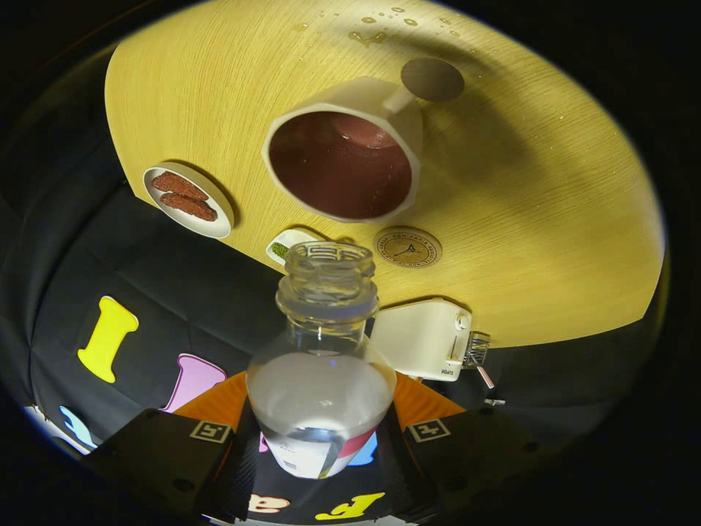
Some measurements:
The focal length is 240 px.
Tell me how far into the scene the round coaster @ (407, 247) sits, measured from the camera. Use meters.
0.314
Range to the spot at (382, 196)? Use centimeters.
14.8
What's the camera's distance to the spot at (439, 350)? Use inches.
14.0
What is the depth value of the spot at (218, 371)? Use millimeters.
518
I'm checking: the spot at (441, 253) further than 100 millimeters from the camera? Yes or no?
Yes.
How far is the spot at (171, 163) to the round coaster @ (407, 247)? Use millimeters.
392
